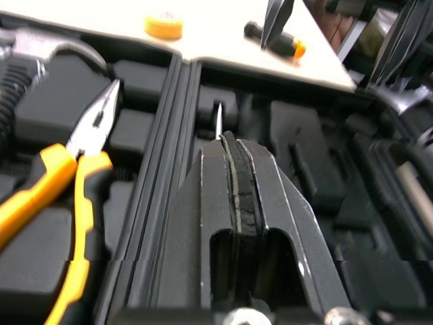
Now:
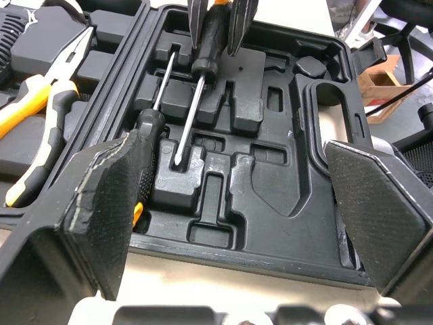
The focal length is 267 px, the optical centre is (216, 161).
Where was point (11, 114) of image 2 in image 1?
[20, 209]
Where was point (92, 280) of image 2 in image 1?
on the gripper
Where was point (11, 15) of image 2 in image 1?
[15, 65]
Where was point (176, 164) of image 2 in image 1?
hidden
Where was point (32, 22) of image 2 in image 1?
[42, 73]
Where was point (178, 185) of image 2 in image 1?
hidden
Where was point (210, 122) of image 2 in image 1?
hidden
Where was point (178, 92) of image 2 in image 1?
hidden
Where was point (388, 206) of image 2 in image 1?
on the gripper
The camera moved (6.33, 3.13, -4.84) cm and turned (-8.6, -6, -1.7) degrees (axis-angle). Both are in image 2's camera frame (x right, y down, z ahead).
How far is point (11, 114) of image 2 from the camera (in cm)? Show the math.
Match in image 1: (20, 209)
Lens distortion: small
Without the rotation = (20, 209) rotated by (8.6, 6, 1.7) degrees = (62, 162)
Disparity in x = 62 - 11 = 51 px
Pixels from centre = 62 - 216 = -154 px
Depth = (focal length · move right - pixels from centre · move ahead) / disparity = (267 · 6.33 - (-154) · (-4.84)) / 51 = (1690.11 - 745.36) / 51 = 944.75 / 51 = 18.5 cm
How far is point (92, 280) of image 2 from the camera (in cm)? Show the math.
Match in image 1: it moves with the camera, so can't triangulate
Depth ≈ 6.3 cm
